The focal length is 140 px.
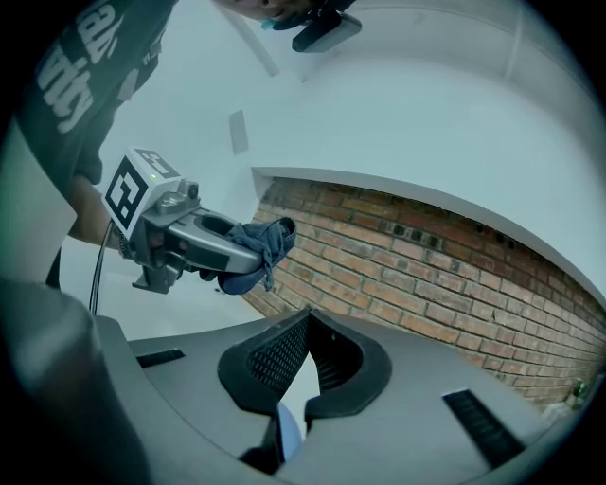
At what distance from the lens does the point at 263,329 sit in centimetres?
7.5

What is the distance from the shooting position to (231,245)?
13.0cm

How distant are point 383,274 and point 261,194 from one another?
680 millimetres

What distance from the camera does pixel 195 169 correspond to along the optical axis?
1.563 feet

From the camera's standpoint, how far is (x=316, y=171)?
482 mm

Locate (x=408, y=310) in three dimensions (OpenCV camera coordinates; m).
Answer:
(0.337, 0.223, 0.387)

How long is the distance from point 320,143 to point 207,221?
1.471ft

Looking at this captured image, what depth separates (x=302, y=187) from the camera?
0.657m

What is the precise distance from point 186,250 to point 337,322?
0.140 metres

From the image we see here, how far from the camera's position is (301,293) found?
1.826ft

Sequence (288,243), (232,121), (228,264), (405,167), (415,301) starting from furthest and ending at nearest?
(232,121) → (415,301) → (405,167) → (288,243) → (228,264)

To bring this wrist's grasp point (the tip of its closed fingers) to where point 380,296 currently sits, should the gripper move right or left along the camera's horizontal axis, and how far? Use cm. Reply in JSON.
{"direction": "right", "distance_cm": 25.7}

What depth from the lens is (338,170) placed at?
42.2cm

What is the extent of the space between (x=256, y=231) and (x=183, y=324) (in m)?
0.474

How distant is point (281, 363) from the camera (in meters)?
0.071

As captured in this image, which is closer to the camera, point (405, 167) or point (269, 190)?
point (405, 167)

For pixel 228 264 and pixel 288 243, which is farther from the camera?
pixel 288 243

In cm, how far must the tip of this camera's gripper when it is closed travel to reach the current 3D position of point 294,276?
48.6

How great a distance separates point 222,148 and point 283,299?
2.392 ft

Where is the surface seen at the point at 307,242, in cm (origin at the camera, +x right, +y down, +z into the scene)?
(0.7, -0.1, 59.0)

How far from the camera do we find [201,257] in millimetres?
117

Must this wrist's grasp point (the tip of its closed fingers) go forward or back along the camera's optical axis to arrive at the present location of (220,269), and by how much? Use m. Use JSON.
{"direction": "forward", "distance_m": 0.020}

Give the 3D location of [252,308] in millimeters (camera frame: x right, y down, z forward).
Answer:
(-254, 315, 629)

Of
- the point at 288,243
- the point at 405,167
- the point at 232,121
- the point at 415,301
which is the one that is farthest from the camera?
the point at 232,121

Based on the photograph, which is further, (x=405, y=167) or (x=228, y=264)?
(x=405, y=167)

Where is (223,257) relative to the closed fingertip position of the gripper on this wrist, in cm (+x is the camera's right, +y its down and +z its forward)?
(-7.0, -3.9, 1.8)

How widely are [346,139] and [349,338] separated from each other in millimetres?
524
